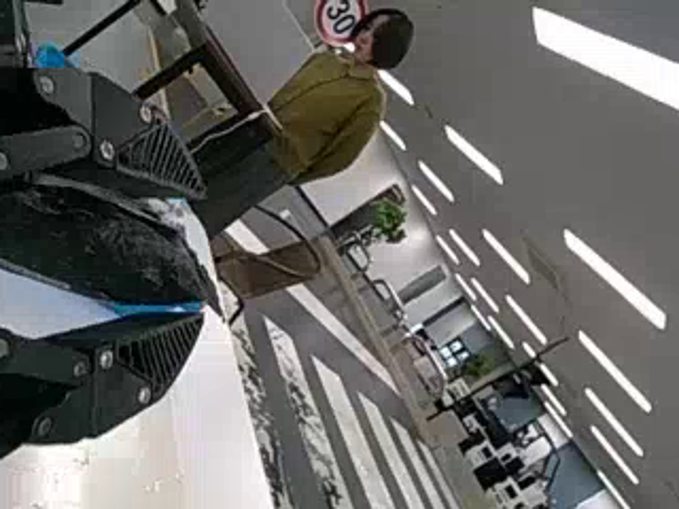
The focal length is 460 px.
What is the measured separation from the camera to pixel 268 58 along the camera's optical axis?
1821 millimetres

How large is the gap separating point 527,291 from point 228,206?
6.19 m

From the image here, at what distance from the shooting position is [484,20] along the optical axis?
3.91 metres

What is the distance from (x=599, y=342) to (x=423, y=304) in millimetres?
3486

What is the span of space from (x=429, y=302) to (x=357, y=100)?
743.4 cm

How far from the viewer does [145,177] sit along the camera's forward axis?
6.60 inches

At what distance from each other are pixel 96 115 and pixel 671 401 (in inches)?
241.88

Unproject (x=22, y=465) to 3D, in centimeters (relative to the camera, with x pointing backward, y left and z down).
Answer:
(-31.0, 21.1, 14.1)

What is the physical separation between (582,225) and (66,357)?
4.92m

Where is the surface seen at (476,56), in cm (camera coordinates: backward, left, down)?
(-440.9, -132.9, -192.6)

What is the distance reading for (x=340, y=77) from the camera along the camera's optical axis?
74.59 inches

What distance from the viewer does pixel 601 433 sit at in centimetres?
734.8

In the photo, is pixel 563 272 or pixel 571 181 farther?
pixel 563 272

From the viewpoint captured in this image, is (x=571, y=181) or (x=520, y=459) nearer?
(x=571, y=181)

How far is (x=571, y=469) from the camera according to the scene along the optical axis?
7.58 m

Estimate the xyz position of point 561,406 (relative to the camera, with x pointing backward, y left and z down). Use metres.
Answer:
(-7.784, -3.809, 2.609)

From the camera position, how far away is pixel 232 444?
54.3 centimetres

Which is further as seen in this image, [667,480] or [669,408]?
[667,480]

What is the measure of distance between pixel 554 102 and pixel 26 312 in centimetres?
399.1

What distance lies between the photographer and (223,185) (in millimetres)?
1815

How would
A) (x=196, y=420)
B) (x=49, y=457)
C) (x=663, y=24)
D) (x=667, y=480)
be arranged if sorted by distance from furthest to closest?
1. (x=667, y=480)
2. (x=663, y=24)
3. (x=196, y=420)
4. (x=49, y=457)

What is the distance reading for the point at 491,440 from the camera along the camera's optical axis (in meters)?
7.03

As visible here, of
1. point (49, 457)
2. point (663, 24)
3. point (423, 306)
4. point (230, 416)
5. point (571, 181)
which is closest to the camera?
point (49, 457)
